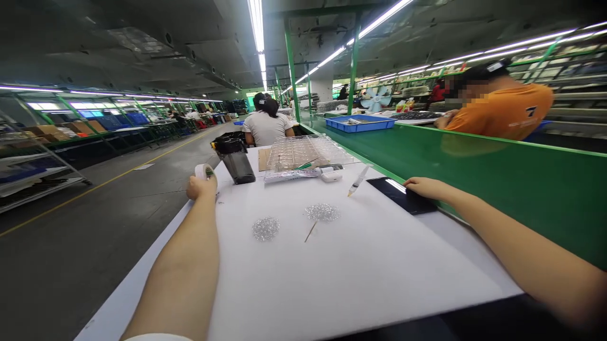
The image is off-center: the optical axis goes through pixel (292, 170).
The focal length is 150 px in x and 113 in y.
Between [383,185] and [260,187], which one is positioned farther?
[260,187]

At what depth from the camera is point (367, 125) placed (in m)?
1.06

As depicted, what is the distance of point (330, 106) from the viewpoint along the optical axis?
270.3 centimetres

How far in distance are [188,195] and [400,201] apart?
51.5 cm

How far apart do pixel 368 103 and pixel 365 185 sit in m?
1.99

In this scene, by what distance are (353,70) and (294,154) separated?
1584 mm

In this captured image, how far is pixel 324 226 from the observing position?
28.0 cm

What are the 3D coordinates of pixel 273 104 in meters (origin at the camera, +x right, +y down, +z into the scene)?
(-0.166, -0.755, 1.285)

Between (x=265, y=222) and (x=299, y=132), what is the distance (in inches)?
68.14

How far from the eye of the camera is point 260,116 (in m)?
1.32

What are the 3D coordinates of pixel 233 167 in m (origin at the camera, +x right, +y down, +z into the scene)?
(-0.188, -0.014, 0.469)

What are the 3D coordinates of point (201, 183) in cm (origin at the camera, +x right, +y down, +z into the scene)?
(-23.9, 4.4, 39.0)

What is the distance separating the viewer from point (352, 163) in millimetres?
564

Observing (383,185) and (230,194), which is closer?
(383,185)

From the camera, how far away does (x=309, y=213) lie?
314 mm

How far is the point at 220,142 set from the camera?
1.357 ft

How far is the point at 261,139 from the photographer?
138.4 centimetres

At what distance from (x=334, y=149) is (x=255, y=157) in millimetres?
385

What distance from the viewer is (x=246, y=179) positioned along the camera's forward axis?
513 mm

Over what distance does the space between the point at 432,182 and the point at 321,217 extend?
0.848ft
